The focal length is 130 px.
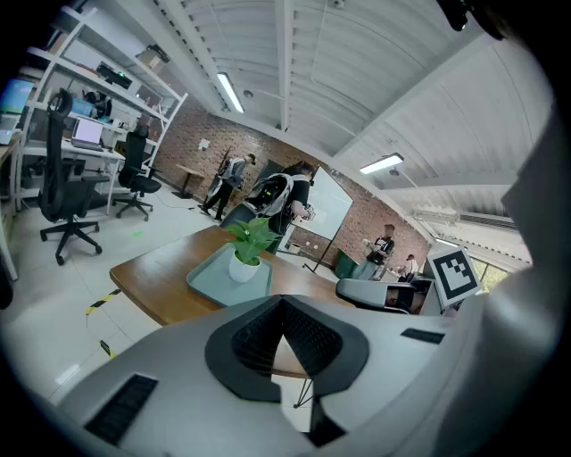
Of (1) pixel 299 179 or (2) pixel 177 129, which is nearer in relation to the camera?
(1) pixel 299 179

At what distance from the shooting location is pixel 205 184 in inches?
127.92

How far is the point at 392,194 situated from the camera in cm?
326.8

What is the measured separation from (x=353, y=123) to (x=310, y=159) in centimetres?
147.1

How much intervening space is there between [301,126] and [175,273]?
3.73 metres

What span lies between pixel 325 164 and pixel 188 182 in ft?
12.28

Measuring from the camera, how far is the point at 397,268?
3.83 m

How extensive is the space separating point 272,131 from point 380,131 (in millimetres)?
2534

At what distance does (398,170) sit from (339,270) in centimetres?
274.8

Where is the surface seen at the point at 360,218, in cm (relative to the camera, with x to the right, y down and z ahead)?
(219.5, -23.8, 348.2)

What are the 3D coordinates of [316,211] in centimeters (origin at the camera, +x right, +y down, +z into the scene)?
(47.9, -21.2, 189.4)

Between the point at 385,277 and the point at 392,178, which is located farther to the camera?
the point at 385,277

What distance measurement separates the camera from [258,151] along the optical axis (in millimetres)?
3185

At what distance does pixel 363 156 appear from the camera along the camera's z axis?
266.1 cm

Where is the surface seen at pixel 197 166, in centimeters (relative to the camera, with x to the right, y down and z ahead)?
(-233.4, -165.3, 315.7)

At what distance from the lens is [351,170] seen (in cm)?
329.4

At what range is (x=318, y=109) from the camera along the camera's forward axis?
2.01 meters

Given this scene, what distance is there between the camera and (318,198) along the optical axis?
1841 mm

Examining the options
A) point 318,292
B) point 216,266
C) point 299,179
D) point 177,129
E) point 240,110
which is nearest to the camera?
point 216,266

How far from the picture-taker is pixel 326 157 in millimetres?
3239

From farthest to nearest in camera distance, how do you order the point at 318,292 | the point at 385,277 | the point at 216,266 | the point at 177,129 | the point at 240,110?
the point at 385,277 > the point at 177,129 > the point at 240,110 > the point at 318,292 > the point at 216,266

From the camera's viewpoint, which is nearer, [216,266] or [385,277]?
[216,266]

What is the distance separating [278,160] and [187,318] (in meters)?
3.58
